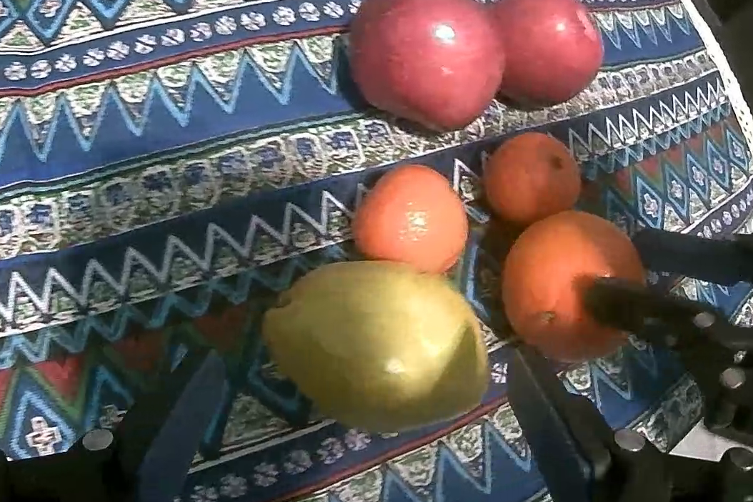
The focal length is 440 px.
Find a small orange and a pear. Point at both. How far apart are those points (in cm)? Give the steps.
Small orange: pixel (410, 219), depth ≈ 16.4 cm
Pear: pixel (379, 342), depth ≈ 12.7 cm
Difference across the image ≈ 4.0 cm
Depth difference = 16.4 - 12.7 = 3.7 cm
Straight-line distance = sqrt(difference across the image^2 + depth difference^2) = sqrt(4.0^2 + 3.7^2) = 5.4 cm
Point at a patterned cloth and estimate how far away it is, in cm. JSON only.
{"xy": [81, 165], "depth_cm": 16.3}
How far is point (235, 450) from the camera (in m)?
0.156
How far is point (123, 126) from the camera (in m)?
0.174
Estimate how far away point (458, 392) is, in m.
0.133
